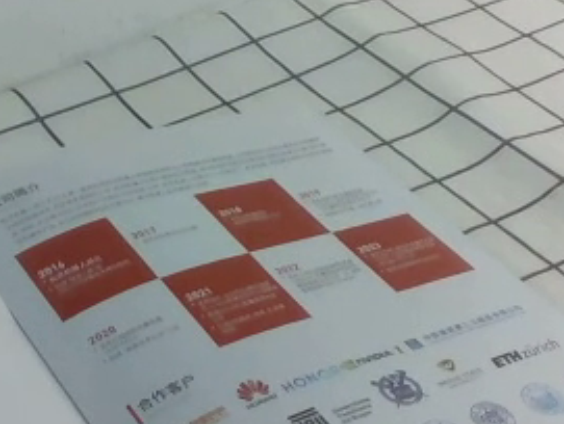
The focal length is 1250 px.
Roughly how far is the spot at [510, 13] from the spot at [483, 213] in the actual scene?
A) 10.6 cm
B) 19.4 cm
B) 19.4 cm
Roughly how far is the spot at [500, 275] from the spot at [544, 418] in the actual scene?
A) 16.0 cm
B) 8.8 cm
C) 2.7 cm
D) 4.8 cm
B) 8.8 cm
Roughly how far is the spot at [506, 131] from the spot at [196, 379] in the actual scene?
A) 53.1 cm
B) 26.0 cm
B) 26.0 cm
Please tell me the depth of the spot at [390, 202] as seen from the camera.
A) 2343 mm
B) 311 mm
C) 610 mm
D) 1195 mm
C) 610 mm
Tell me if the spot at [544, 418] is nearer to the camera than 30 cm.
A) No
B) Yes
A) No
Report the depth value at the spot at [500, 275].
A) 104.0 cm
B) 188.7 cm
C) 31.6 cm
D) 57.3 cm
D) 57.3 cm
